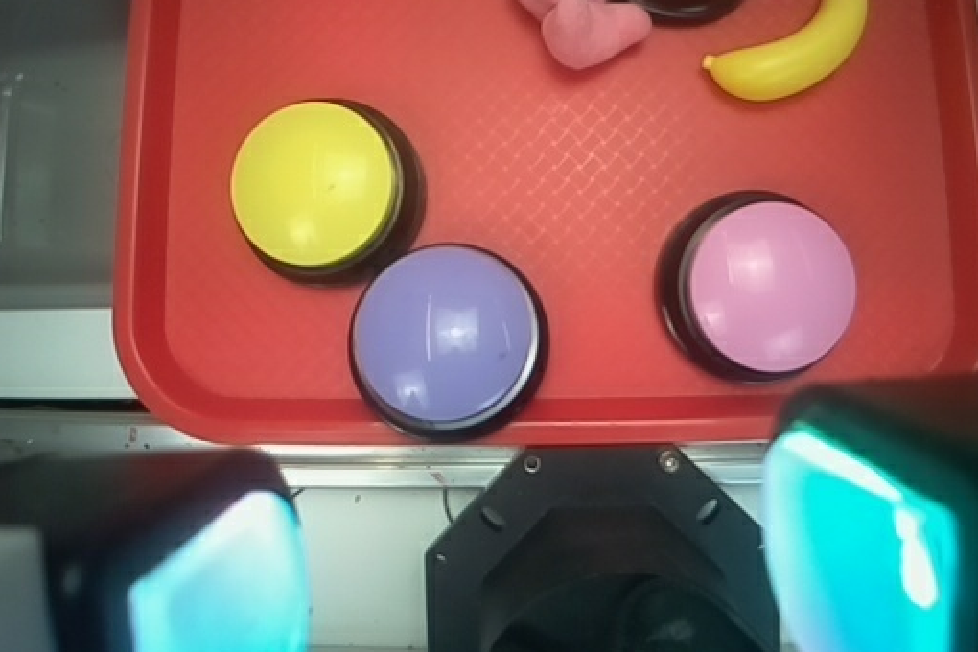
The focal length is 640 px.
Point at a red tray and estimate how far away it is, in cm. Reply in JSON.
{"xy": [534, 175], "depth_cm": 30.1}
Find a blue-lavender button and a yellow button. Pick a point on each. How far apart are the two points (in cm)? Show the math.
Blue-lavender button: at (449, 334), depth ~ 25.0 cm
Yellow button: at (319, 186), depth ~ 26.3 cm
Offset in the image plane ~ 8.2 cm
Depth offset = 26.3 - 25.0 = 1.3 cm
Straight-line distance = sqrt(offset in the image plane**2 + depth offset**2) = sqrt(8.2**2 + 1.3**2) = 8.3 cm
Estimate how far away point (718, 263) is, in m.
0.265
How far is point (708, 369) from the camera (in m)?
0.288
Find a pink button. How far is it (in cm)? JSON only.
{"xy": [771, 286], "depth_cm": 26.3}
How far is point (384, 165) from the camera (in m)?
0.267
